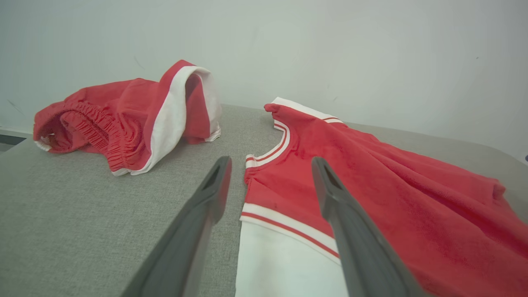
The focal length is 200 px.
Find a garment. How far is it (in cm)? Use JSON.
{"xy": [123, 120], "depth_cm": 21.9}
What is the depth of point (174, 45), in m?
0.528
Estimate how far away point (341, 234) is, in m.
0.071
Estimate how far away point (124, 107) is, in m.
0.219
